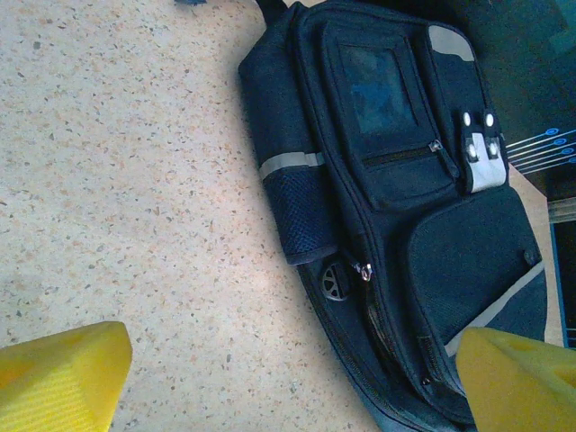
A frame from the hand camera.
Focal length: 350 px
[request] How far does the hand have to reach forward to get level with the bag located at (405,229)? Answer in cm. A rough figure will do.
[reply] 18
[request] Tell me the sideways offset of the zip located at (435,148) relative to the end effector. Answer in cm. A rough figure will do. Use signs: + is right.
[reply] 13
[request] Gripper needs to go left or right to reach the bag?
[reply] right
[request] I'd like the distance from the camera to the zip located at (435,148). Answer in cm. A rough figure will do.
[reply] 33
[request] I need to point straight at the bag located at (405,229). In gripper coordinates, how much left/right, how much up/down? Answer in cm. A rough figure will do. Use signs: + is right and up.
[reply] [9, -7]
